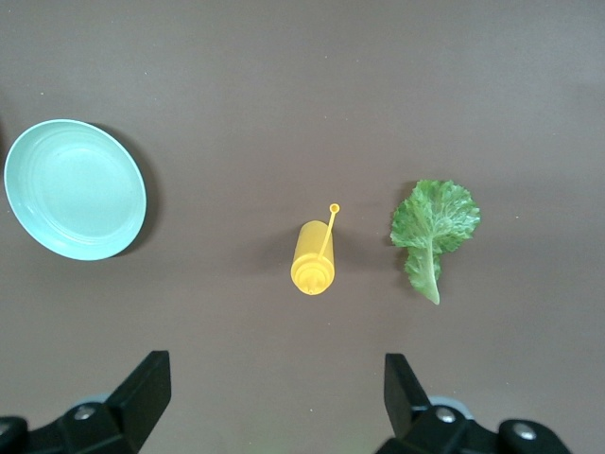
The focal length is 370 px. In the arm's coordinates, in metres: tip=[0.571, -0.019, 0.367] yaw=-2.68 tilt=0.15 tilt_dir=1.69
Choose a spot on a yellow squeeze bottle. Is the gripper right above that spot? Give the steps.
Yellow squeeze bottle: pixel (312, 271)
Where the gripper would land: (307, 203)
Error right in the picture ≈ 0.009 m
Error up in the picture ≈ -0.044 m
Picture right, in the arm's axes = (cos(yaw), sin(yaw)) = (cos(-2.68), sin(-2.68)) = (-0.895, -0.445)
Picture up, in the arm's axes = (-sin(yaw), cos(yaw)) = (0.445, -0.895)
Move = error right × picture right + error up × picture up = 0.009 × (-0.895, -0.445) + (-0.044) × (0.445, -0.895) = (-0.028, 0.035) m
New position = tip + move = (0.571, -0.019) + (-0.028, 0.035) = (0.543, 0.016) m
Distance to move = √((-0.028)² + 0.035²) = 0.045 m
Lined up (within 0.02 m)? 0.045 ≥ 0.02, so no
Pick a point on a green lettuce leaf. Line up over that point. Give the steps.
Green lettuce leaf: pixel (440, 217)
Where the gripper would land: (307, 203)
Error right in the picture ≈ 0.182 m
Error up in the picture ≈ -0.015 m
Picture right, in the arm's axes = (cos(yaw), sin(yaw)) = (cos(-2.68), sin(-2.68)) = (-0.895, -0.445)
Picture up, in the arm's axes = (-sin(yaw), cos(yaw)) = (0.445, -0.895)
Move = error right × picture right + error up × picture up = 0.182 × (-0.895, -0.445) + (-0.015) × (0.445, -0.895) = (-0.170, -0.068) m
New position = tip + move = (0.571, -0.019) + (-0.170, -0.068) = (0.401, -0.087) m
Distance to move = √((-0.170)² + (-0.068)²) = 0.183 m
Lined up before the move (within 0.02 m)? 0.183 ≥ 0.02, so no
